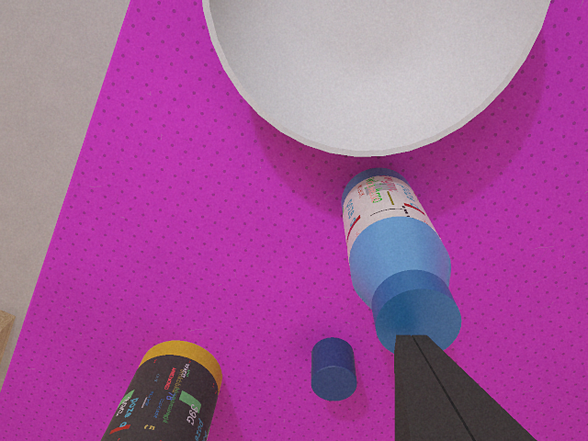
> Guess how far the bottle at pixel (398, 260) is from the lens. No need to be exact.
174 millimeters
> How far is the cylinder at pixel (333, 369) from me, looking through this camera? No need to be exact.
286 millimeters
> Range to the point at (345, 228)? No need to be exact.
231 millimeters
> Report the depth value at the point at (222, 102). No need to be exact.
251 millimeters
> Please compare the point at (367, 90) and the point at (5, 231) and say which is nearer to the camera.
The point at (367, 90)
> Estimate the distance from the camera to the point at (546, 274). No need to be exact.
285 millimeters
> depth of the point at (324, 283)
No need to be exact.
294 millimeters
